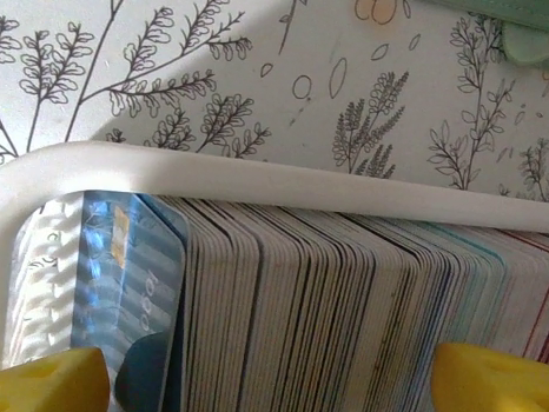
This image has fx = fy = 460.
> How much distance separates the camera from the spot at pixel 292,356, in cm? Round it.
The depth is 8 centimeters.
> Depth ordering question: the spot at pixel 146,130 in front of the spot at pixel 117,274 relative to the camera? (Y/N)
N
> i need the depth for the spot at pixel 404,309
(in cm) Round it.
9 centimeters.
